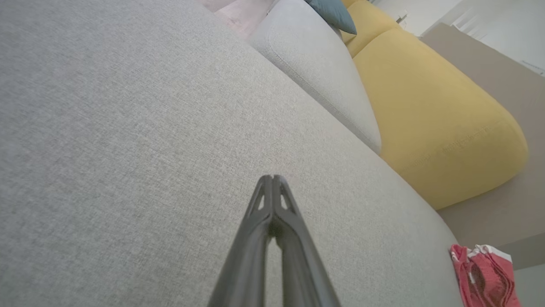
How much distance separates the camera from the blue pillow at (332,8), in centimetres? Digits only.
150.3
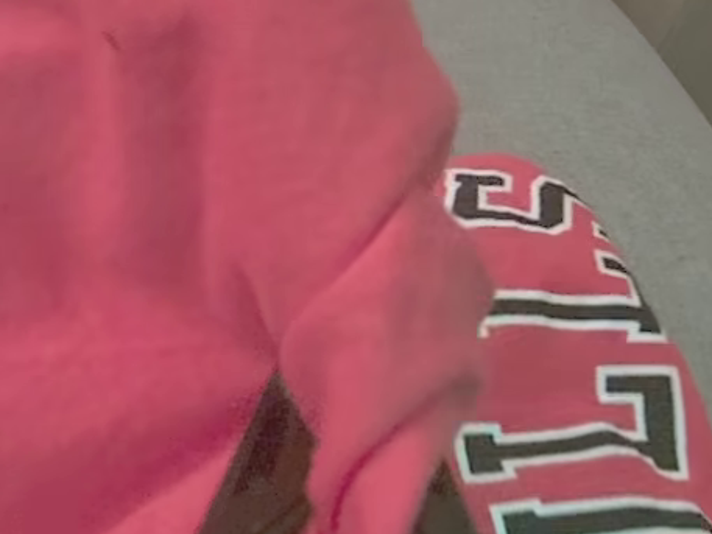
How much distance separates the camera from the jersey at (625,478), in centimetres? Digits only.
15.7
